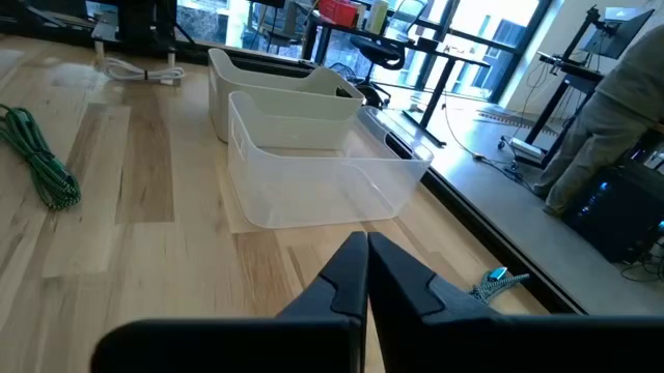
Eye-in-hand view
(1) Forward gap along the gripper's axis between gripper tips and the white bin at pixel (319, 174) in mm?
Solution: 178 mm more.
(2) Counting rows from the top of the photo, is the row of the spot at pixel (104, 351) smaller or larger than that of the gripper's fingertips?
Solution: The row number is larger for the spot at pixel (104, 351).
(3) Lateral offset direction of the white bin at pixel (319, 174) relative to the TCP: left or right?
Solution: From what I can see, left.
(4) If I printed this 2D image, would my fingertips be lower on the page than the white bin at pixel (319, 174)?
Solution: Yes.
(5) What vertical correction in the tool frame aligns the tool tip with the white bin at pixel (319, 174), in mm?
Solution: Shift 35 mm down.
